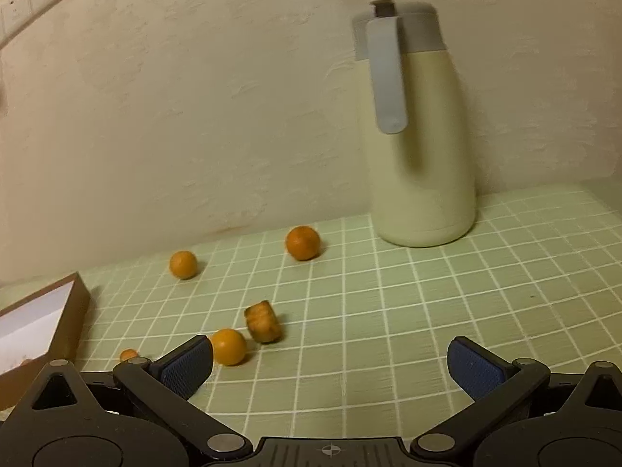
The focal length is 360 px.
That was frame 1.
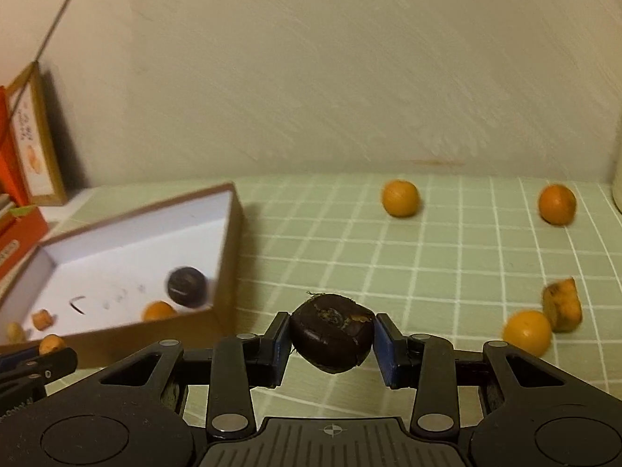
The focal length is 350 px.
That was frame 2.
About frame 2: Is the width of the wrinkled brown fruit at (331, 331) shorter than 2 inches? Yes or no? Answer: yes
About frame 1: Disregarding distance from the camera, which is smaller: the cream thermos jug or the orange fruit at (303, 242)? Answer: the orange fruit
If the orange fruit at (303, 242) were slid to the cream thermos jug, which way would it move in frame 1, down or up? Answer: up
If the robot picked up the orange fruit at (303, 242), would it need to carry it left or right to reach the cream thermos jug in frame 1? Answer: right
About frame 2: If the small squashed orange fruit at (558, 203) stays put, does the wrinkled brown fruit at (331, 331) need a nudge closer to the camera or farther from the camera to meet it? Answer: farther
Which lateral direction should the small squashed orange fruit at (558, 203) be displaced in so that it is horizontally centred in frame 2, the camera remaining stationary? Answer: left
